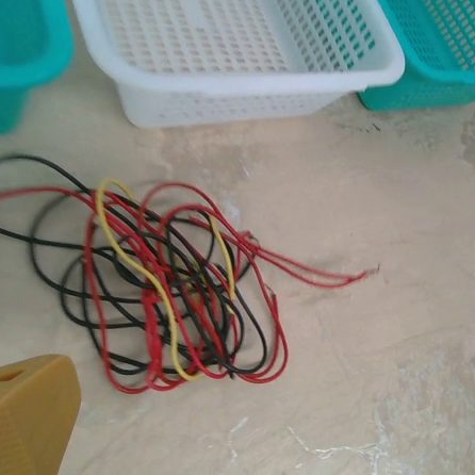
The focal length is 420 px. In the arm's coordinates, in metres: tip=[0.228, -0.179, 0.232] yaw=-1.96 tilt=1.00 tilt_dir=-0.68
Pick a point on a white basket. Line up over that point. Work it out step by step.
White basket: pixel (201, 43)
Spot straight below the gripper: (141, 407)
Gap right in the picture: about 0.003 m
Gap up in the picture: about 0.330 m
Picture right, in the arm's axes = (cos(yaw), sin(yaw)) = (cos(-1.96), sin(-1.96)) = (-0.379, -0.925)
Picture up, in the arm's axes = (-sin(yaw), cos(yaw)) = (0.925, -0.379)
Move = gap right * picture right + gap up * picture up = 0.003 * (-0.379, -0.925) + 0.330 * (0.925, -0.379) = (0.304, -0.128) m
New position = tip + move = (0.228, -0.179) + (0.304, -0.128) = (0.532, -0.307) m
Length of the move = sqrt(0.304^2 + (-0.128)^2) = 0.330 m
Lined up before the move (within 0.02 m)? 0.330 >= 0.02, so no
